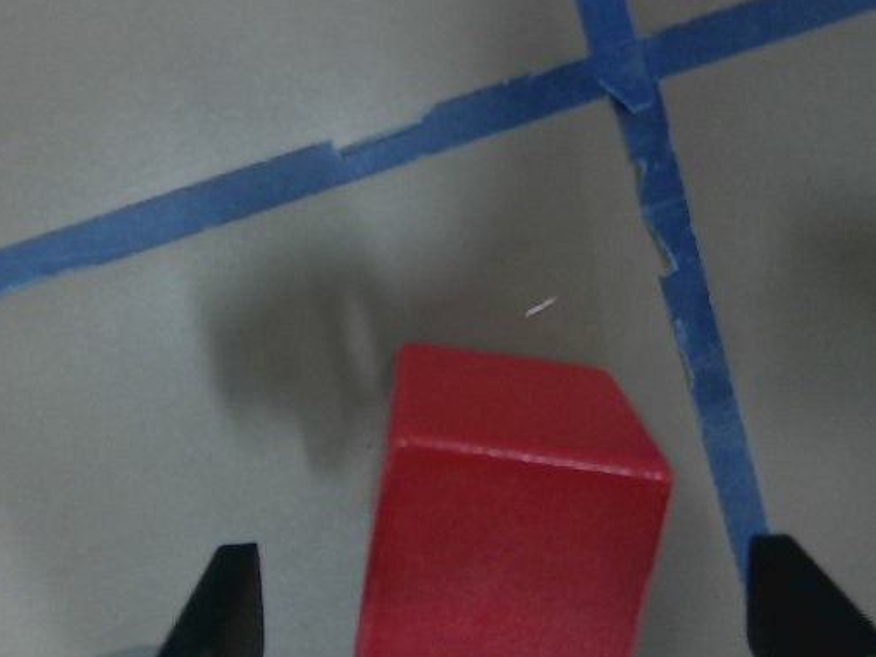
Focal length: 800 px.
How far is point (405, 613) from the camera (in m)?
0.14
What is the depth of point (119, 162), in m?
0.17
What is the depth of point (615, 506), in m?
0.14
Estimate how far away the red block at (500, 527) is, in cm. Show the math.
Real size ≈ 4.9 cm
Opposite edges: (377, 509), (658, 551)
Size in pixels = √((658 − 377)² + (551 − 509)²) = 284 px
Depth = focal length × real size / size in pixels = 800 × 4.9 / 284 = 13.8 cm
